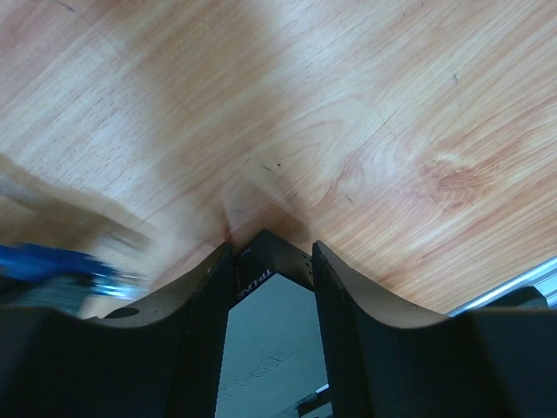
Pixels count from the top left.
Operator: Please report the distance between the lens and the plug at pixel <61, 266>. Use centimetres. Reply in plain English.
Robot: About 11.7cm from the camera.
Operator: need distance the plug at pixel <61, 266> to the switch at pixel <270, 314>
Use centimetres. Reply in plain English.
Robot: Close to 8.1cm.
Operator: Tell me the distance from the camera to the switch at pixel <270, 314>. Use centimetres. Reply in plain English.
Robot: About 14.1cm.
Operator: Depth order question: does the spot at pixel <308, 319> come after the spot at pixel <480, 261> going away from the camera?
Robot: no
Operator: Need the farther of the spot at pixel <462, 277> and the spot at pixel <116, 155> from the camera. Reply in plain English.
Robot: That's the spot at pixel <462, 277>.
